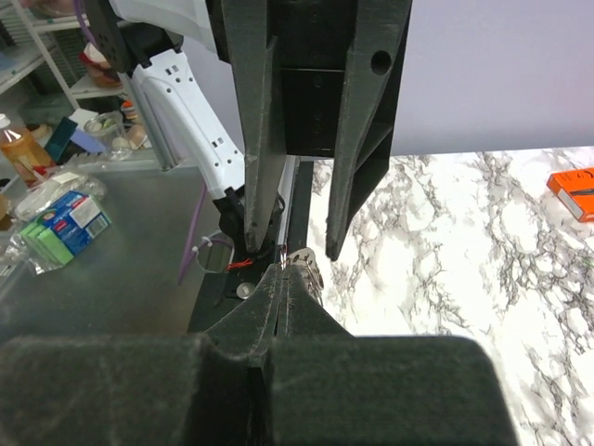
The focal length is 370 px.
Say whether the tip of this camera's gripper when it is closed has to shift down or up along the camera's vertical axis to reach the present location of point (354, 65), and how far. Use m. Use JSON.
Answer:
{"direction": "up", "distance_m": 0.084}

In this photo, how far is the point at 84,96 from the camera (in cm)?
226.1

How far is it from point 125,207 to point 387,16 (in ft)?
2.418

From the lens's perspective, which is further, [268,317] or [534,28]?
[534,28]

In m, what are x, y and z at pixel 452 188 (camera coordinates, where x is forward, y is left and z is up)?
(0.676, -0.285, 0.068)

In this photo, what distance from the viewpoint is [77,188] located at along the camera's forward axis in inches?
28.86

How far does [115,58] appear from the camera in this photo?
442 millimetres

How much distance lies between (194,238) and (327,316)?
608 mm

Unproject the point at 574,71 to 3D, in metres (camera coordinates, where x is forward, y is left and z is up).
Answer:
(0.649, -0.496, 0.277)

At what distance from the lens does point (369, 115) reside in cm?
14.7

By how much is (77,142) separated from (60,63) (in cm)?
72.9

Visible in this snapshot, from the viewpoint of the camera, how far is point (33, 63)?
2219 millimetres

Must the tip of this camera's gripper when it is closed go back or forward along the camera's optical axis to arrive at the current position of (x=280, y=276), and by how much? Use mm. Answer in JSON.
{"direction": "back", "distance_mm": 20}

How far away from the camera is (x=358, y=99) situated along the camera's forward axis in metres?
0.146

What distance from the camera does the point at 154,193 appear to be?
77.8 cm

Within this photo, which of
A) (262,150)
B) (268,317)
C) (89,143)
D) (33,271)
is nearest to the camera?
(268,317)

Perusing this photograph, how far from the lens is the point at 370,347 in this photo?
0.033 meters

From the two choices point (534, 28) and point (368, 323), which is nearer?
point (368, 323)

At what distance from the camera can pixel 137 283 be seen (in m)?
0.608

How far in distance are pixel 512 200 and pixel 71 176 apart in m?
0.855

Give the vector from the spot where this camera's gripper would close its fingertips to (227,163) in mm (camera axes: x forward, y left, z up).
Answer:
(351, 92, 103)

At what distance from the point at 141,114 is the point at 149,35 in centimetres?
34.6

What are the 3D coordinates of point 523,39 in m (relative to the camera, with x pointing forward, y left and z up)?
(0.617, -0.385, 0.317)

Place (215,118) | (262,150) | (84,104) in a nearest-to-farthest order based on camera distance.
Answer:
(262,150)
(215,118)
(84,104)

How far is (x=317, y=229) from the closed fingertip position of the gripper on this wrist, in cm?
49.9

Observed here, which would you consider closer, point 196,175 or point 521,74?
point 521,74

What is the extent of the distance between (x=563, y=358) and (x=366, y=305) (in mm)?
247
